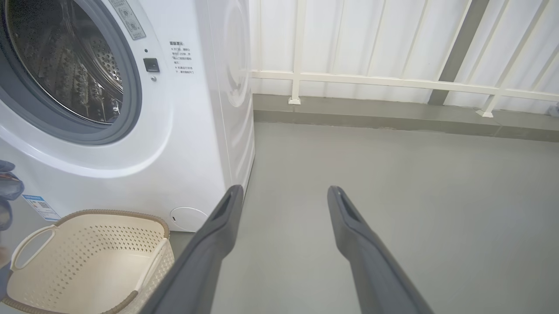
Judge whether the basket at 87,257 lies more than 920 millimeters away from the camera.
no
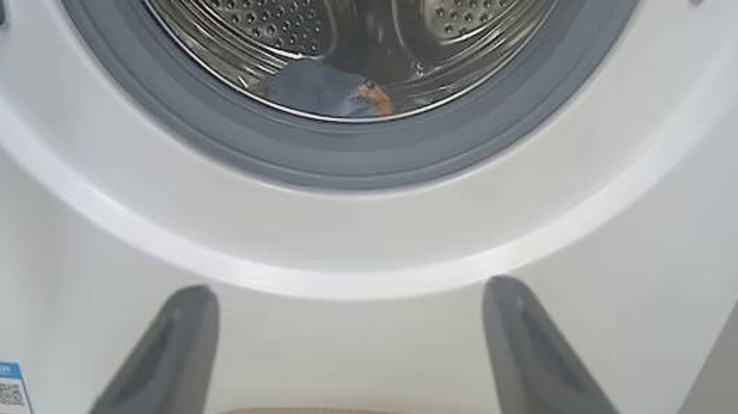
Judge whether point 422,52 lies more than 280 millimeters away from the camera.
yes
